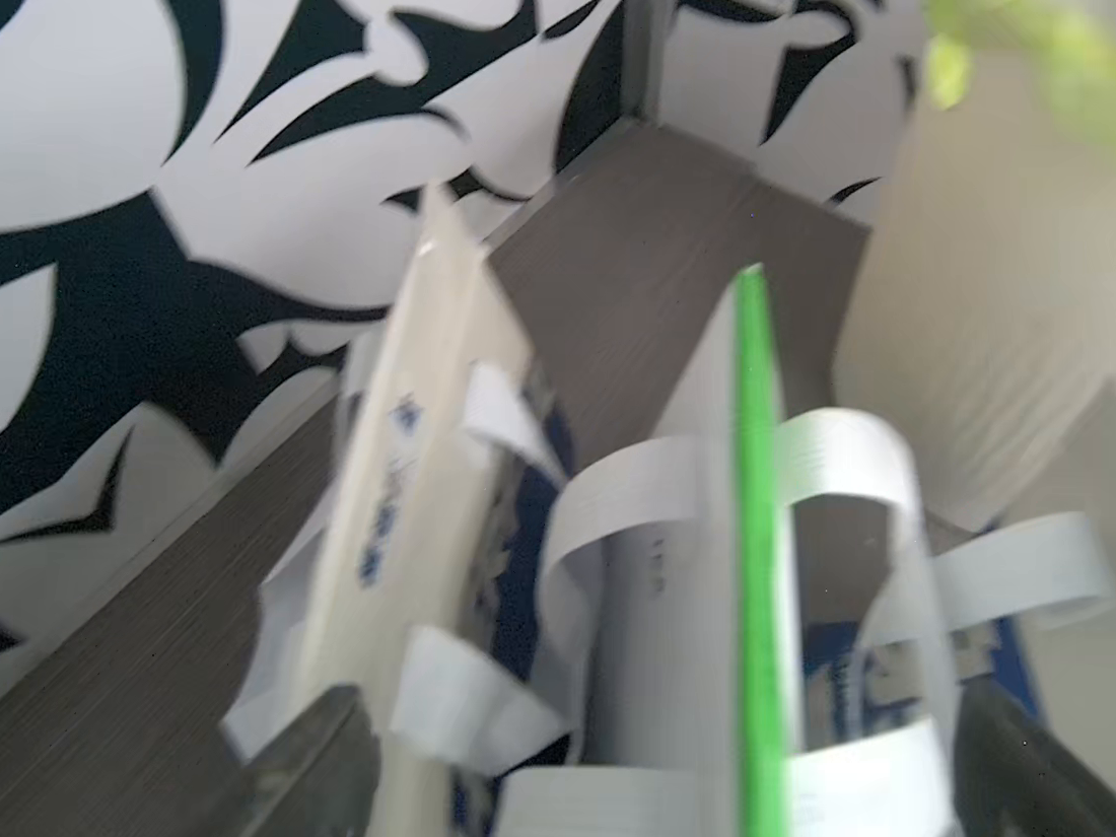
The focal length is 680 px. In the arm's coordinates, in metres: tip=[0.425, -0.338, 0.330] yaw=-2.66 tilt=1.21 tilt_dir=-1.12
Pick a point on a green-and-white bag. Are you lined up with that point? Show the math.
Green-and-white bag: at (756, 598)
Going straight down, the gripper lands at: (627, 832)
Offset right in the image ≈ 0.027 m
Offset up in the image ≈ 0.036 m
Image right, in the arm's axes = (cos(yaw), sin(yaw)) = (cos(-2.66), sin(-2.66)) = (-0.886, -0.463)
Image up, in the arm's axes = (-sin(yaw), cos(yaw)) = (0.463, -0.886)
Move = offset right × image right + offset up × image up = 0.027 × (-0.886, -0.463) + 0.036 × (0.463, -0.886) = (-0.007, -0.044) m
Target = tip + move = (0.425, -0.338) + (-0.007, -0.044) = (0.418, -0.382) m
Distance to move = √((-0.007)² + (-0.044)²) = 0.045 m
Lined up (within 0.02 m)? 0.045 ≥ 0.02, so no
